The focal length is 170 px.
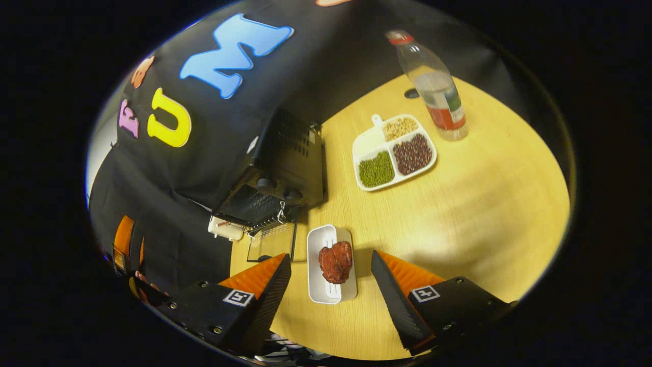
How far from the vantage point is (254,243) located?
0.543 meters

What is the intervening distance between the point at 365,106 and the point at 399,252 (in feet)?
1.379

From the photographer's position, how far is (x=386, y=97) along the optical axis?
352mm

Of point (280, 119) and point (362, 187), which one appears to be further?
point (280, 119)

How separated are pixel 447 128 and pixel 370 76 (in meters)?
0.317

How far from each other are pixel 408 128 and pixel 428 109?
0.095m

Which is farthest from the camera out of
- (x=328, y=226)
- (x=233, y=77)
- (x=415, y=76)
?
(x=233, y=77)

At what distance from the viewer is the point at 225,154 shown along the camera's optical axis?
0.603 metres

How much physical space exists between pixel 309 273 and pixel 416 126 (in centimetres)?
35.6

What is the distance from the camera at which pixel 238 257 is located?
2.052ft

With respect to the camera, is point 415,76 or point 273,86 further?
point 273,86

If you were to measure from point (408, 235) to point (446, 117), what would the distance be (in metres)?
0.197

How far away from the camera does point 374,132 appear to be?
323mm

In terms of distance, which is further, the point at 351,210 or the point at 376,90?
the point at 376,90

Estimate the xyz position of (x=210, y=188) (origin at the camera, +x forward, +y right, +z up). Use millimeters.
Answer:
(775, -676, -10)

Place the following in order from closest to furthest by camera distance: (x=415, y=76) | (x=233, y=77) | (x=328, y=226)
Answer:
(x=415, y=76)
(x=328, y=226)
(x=233, y=77)

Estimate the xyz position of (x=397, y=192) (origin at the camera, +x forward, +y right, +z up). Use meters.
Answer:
(0.247, 0.115, -0.010)

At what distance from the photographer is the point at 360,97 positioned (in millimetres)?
426

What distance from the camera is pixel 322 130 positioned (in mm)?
522

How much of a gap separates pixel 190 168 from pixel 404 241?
954 mm

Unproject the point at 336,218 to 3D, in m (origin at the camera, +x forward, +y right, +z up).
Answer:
(0.325, 0.021, -0.071)

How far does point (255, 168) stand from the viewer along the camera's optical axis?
0.256m

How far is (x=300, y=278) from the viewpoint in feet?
1.048
